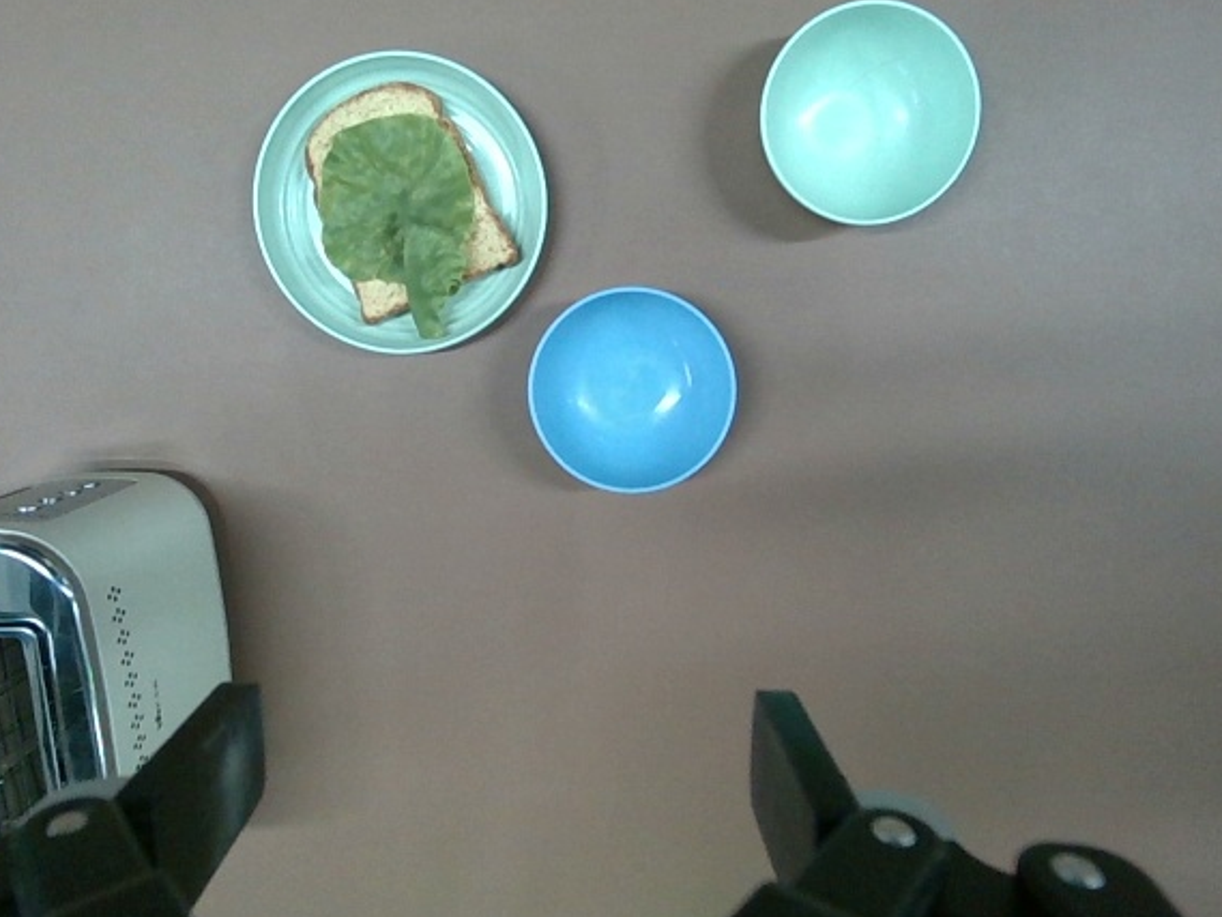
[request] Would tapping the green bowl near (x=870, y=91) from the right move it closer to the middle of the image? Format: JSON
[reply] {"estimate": "yes"}
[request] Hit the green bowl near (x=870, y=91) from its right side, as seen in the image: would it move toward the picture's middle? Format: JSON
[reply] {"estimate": "yes"}
